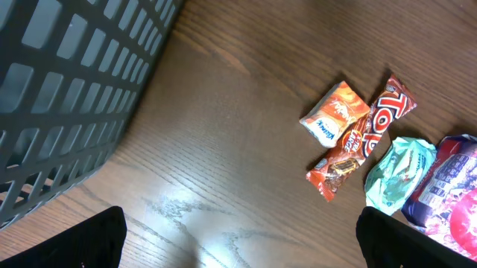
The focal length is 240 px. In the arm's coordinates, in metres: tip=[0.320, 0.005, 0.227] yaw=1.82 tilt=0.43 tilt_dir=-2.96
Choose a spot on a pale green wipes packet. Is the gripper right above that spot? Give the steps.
Pale green wipes packet: pixel (396, 175)
Where the gripper would land: (232, 154)
Error right in the picture ≈ 0.208 m
Error up in the picture ≈ -0.021 m
Picture right, in the arm's axes = (cos(yaw), sin(yaw)) = (cos(1.82), sin(1.82)) = (-0.247, 0.969)
Picture up, in the arm's axes = (-sin(yaw), cos(yaw)) = (-0.969, -0.247)
Move = error right × picture right + error up × picture up = 0.208 × (-0.247, 0.969) + (-0.021) × (-0.969, -0.247) = (-0.031, 0.207) m
Goal = tip + move = (0.320, 0.005) + (-0.031, 0.207) = (0.289, 0.212) m
Length of the move = √((-0.031)² + 0.207²) = 0.209 m
Lined up (within 0.02 m)? 0.209 ≥ 0.02, so no
